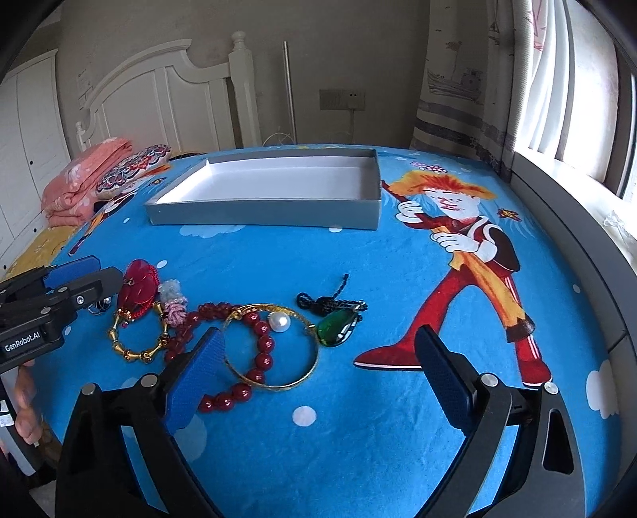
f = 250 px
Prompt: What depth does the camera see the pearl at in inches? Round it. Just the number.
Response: 6

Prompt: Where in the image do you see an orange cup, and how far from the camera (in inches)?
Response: not in frame

